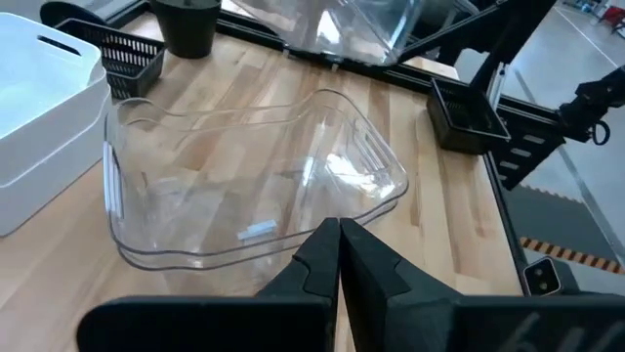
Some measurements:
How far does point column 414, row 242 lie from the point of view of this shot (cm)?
42.9 cm
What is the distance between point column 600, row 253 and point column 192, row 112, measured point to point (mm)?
2306 mm
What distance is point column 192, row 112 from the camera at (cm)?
49.8 cm
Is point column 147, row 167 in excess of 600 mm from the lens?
No
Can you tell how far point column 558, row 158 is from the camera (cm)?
239.6 cm
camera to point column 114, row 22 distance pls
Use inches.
22.9 in
